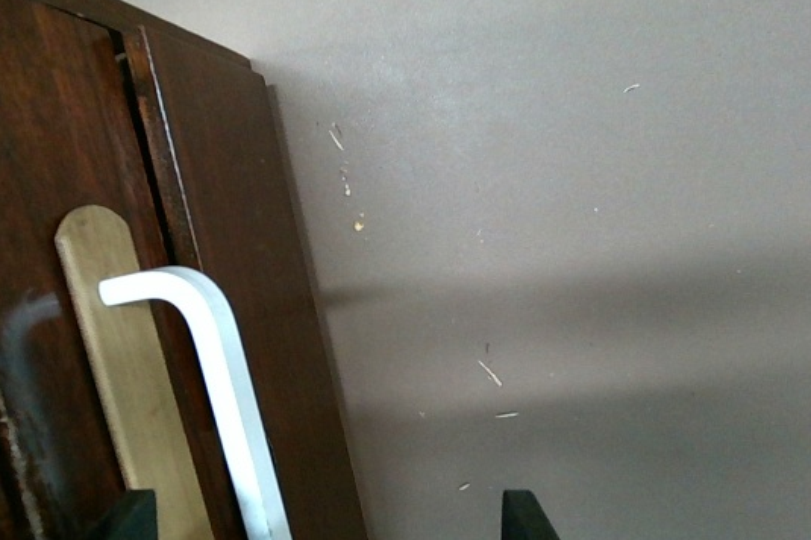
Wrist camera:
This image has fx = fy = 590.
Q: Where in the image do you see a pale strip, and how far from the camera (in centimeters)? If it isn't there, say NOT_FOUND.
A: (135, 413), 16.1 cm
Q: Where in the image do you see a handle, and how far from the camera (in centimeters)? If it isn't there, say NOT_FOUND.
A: (234, 413), 15.9 cm
